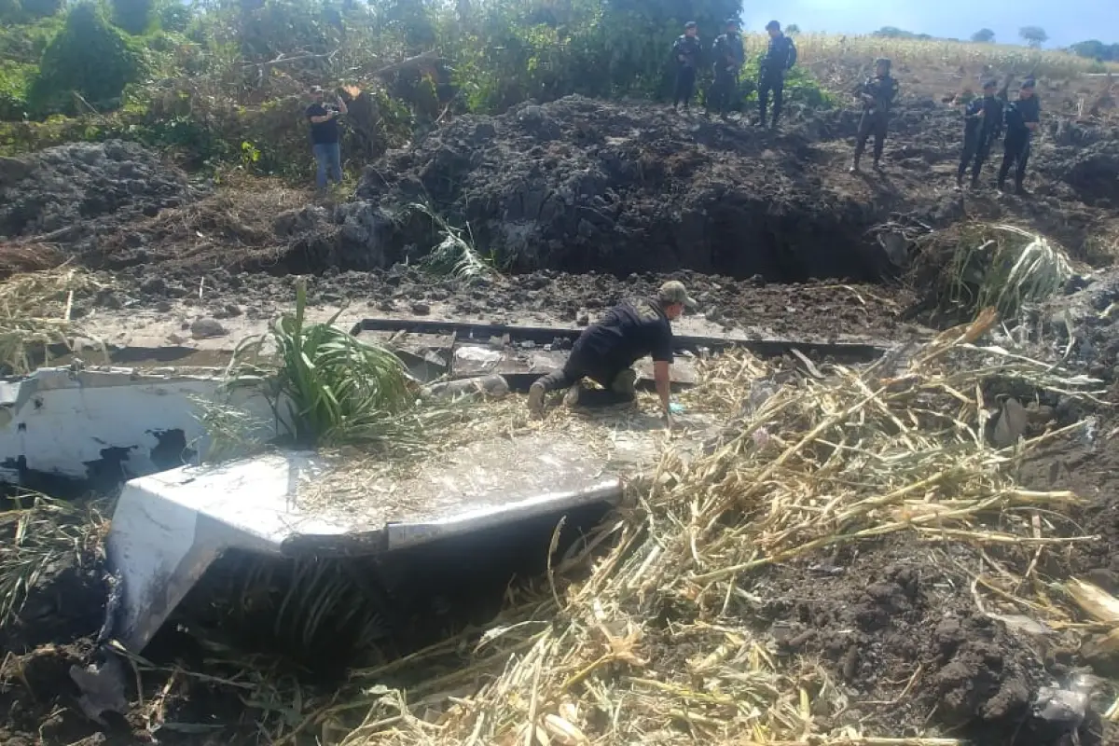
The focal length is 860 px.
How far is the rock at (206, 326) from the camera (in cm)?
750.4
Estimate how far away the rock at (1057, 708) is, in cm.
298.8
